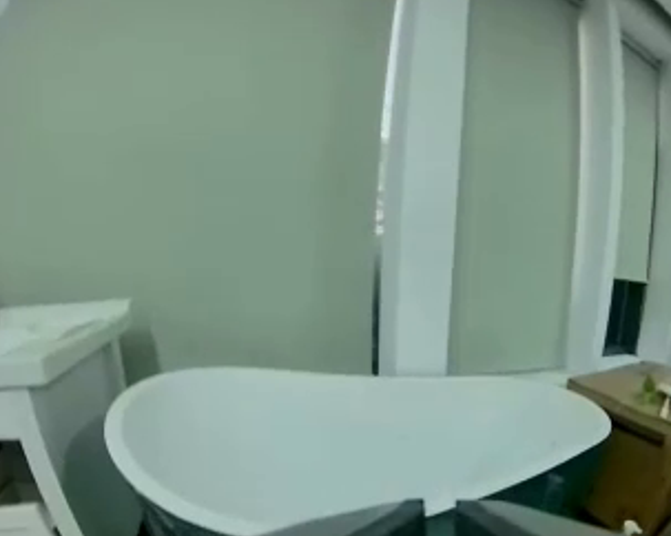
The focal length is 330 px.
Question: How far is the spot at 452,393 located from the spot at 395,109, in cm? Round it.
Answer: 103 centimeters.

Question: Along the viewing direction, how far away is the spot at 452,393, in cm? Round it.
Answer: 103 centimeters.

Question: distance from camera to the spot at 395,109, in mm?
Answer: 1184 millimeters.

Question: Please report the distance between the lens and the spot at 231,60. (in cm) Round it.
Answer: 114 centimeters.

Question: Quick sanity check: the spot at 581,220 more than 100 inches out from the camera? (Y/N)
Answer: N.

